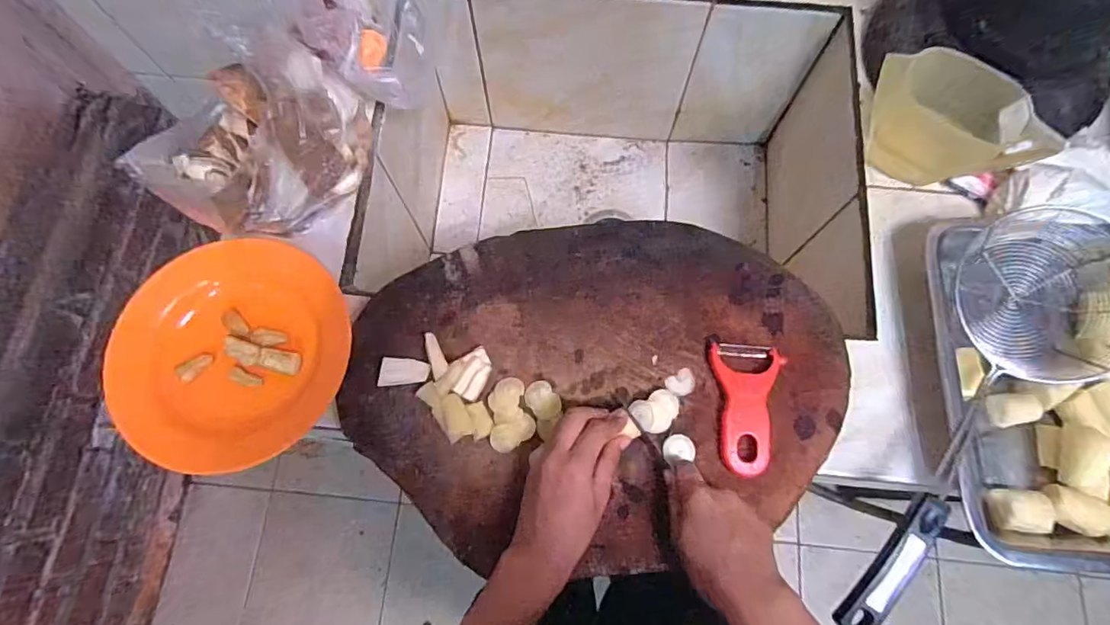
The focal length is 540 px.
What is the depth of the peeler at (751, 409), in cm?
46.7
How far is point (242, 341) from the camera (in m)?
0.463
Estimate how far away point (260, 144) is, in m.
0.428
